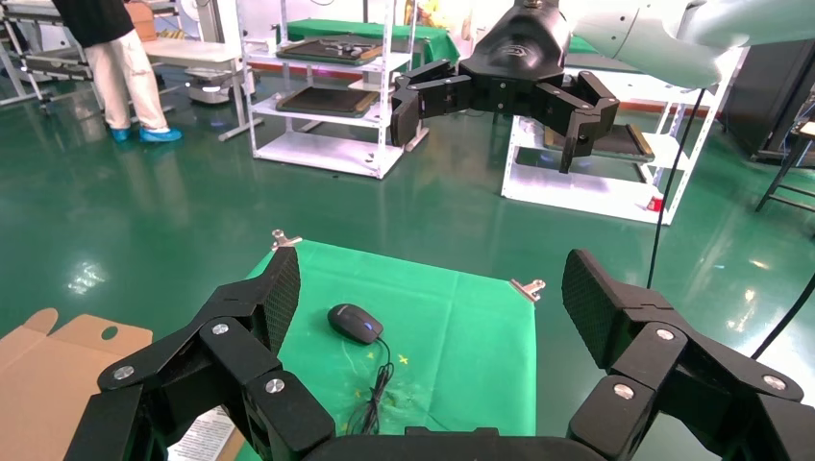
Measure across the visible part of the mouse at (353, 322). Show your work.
Actual size ≈ 5.0 cm
Endpoints: (345, 335), (363, 310)
Size in the image = sqrt((363 - 345)^2 + (335 - 310)^2) = 31 px
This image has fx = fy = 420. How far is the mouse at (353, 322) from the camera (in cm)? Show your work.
Distance from the camera = focal length * actual size / size in the image = 420 * 5.0 / 31 = 67.7 cm
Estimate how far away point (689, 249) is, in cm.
212.1
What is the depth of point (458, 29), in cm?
336.8
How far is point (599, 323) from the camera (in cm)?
13.2
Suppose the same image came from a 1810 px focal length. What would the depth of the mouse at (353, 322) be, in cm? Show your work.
Distance from the camera = focal length * actual size / size in the image = 1810 * 5.0 / 31 = 291.9 cm
